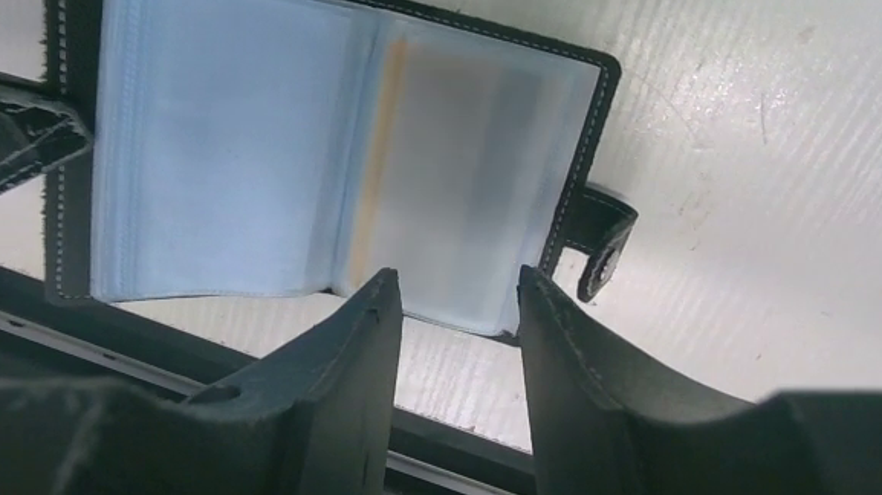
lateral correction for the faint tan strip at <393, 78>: left
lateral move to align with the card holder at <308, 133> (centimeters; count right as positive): -4.7
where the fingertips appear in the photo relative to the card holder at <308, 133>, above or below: below
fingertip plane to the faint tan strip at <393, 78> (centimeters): 6.5
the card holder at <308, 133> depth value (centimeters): 18.1
